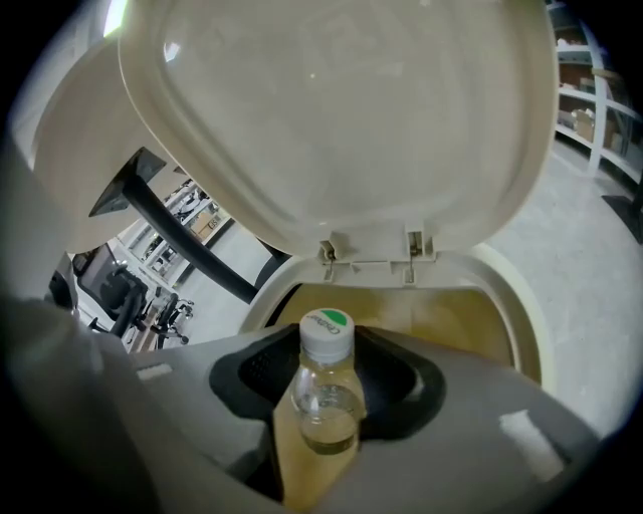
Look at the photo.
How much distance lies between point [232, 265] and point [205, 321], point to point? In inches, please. 20.2 inches
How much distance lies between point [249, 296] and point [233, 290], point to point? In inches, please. 2.6 inches
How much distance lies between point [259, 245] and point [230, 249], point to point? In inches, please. 24.5 inches
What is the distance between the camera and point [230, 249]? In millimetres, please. 1528 millimetres
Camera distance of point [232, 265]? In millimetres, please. 1199 millimetres
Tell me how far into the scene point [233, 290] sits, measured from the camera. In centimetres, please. 48.5 centimetres
